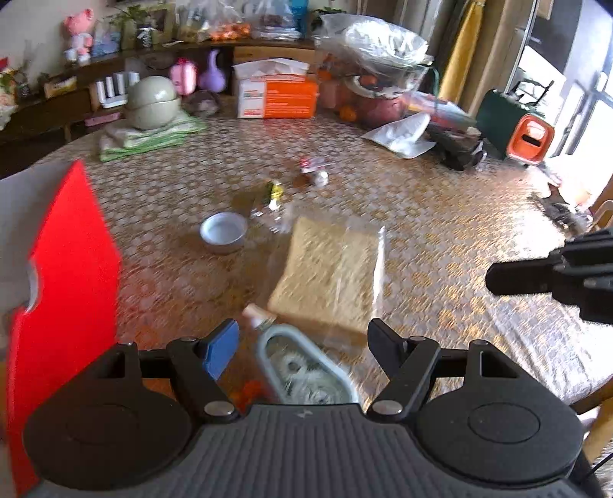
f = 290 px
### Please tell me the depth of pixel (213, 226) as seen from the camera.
about 25.2 cm

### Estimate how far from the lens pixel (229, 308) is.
about 21.3 cm

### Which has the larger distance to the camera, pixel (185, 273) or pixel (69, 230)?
pixel (185, 273)

